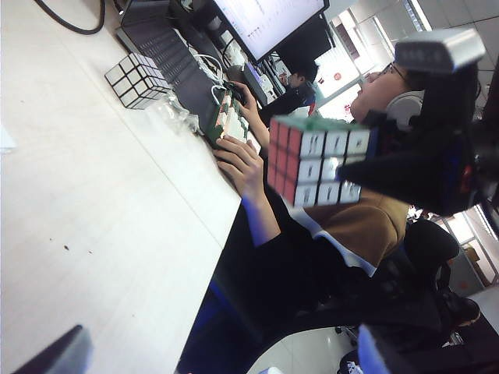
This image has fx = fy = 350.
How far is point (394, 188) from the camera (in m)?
0.266
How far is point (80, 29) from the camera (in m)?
0.522
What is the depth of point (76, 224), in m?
0.325
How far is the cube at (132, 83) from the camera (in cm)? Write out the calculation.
Physical span ≈ 7.5 cm
Endpoints: (117, 95), (156, 67)
Span in pixels = sqrt((156 - 117)^2 + (95 - 67)^2) = 48 px
Distance = focal length * physical span / span in pixels = 350 * 7.5 / 48 = 54.7 cm
